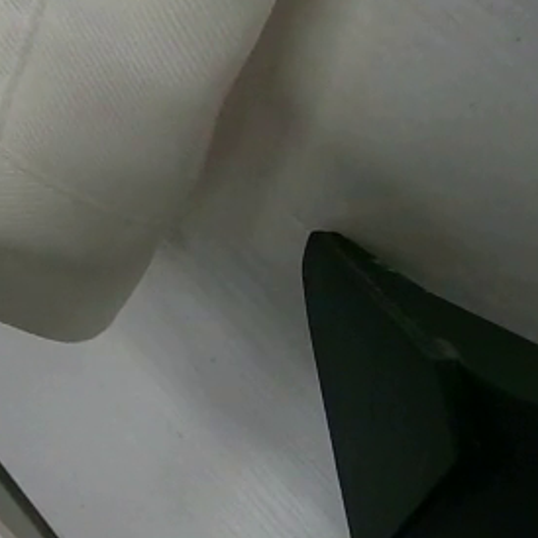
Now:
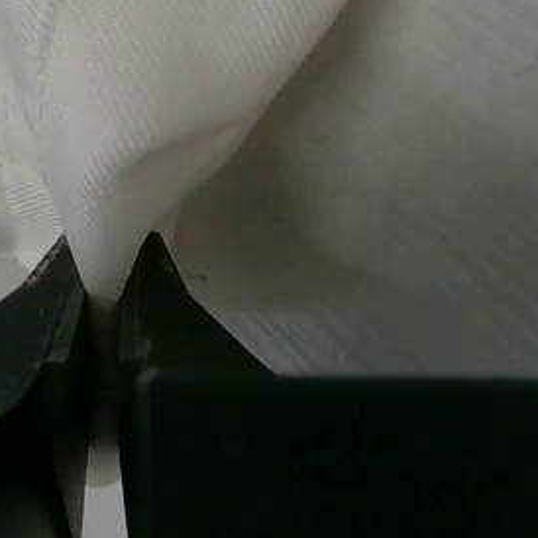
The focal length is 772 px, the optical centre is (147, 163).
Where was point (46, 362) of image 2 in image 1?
on the gripper
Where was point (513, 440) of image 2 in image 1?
on the gripper
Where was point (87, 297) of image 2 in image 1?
on the gripper
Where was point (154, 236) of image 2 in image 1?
on the gripper
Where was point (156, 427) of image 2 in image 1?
on the gripper
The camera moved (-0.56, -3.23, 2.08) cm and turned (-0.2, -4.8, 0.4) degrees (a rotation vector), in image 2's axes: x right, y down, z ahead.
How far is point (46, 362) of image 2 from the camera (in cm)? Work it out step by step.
In image 1: it moves with the camera, so can't triangulate
Estimated depth ≈ 8.3 cm
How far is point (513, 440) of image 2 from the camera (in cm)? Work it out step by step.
In image 1: it moves with the camera, so can't triangulate
Estimated depth ≈ 3.3 cm
